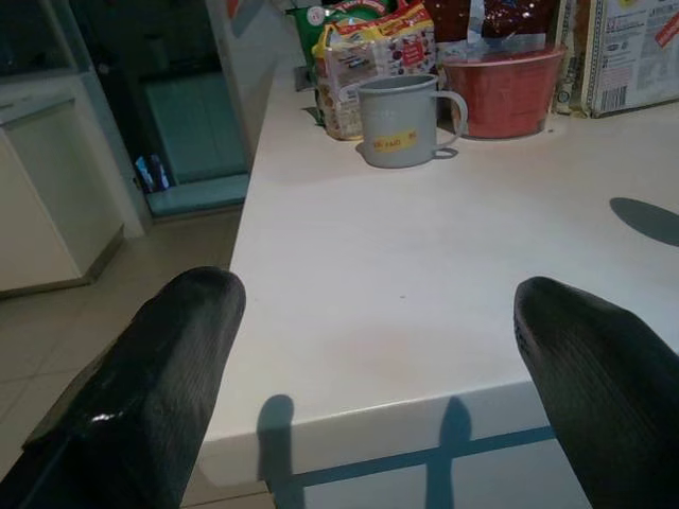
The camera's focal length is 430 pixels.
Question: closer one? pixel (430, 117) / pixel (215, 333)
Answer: pixel (215, 333)

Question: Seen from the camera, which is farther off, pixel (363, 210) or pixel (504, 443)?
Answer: pixel (363, 210)

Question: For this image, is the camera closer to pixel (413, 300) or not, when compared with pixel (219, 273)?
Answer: no

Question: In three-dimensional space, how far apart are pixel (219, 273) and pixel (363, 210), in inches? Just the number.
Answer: 10.9

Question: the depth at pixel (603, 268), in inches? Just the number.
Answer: 9.8

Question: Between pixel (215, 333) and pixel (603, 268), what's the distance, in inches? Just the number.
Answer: 9.4

